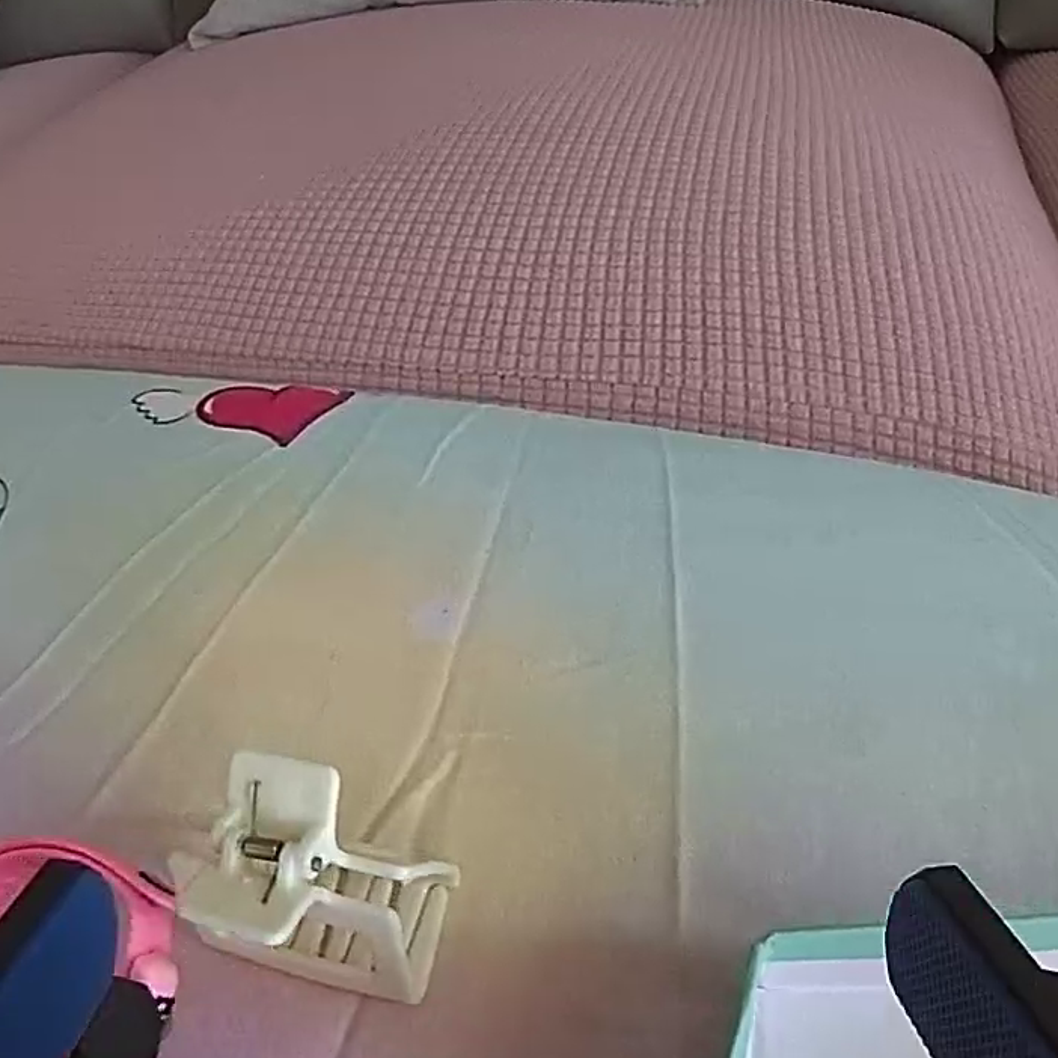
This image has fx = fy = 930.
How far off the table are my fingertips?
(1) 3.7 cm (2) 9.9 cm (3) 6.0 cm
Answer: 3
